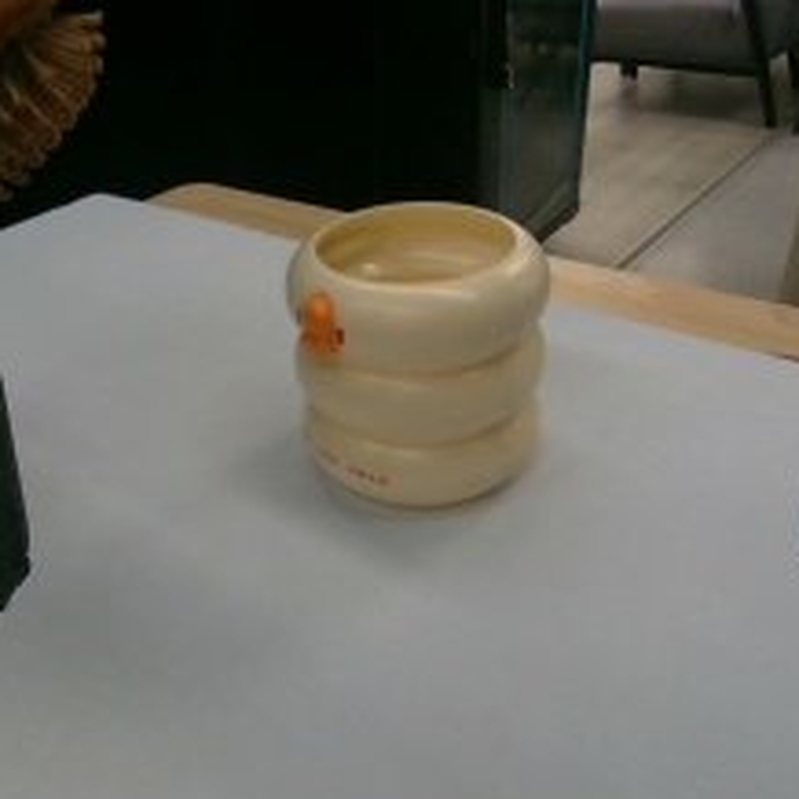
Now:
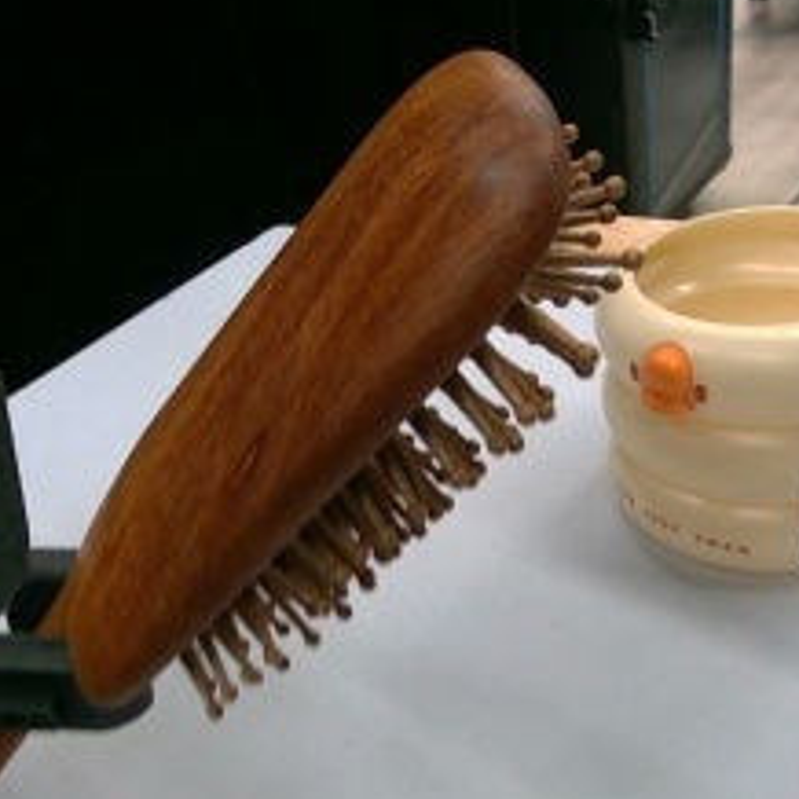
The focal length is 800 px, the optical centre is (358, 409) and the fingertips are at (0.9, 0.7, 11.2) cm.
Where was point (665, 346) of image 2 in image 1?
[318, 295]
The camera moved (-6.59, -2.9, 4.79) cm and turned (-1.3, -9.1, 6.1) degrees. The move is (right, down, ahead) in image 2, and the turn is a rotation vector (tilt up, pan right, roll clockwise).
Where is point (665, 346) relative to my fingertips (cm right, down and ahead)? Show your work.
In image 1: (318, 295)
Lens distortion: small
Corrected for the turn = (318, 295) rotated by (1.3, 9.1, -6.1) degrees = (432, 274)
Shift in x = 432 - 665 = -233 px
Pixels from centre = 432 - 358 = 74 px
Depth = (focal length · move right - pixels from centre · move ahead) / shift = (800 · (-6.59) - 74 · 4.79) / (-233) = (-5272 - 354.46) / (-233) = -5626.46 / (-233) = 24.1 cm
Right of the camera = (x - centre x) · depth / focal length = (665 - 358) · 24.1 / 800 = 9.2 cm
Down from the camera = (y - centre y) · depth / focal length = (346 - 409) · 24.1 / 800 = -1.9 cm
Offset = (right, down, depth) - fingertips = (9.2, -1.9, 24.1) - (0.9, 0.7, 11.2) = (8.3, -2.6, 12.9) cm
Between the fingers? no
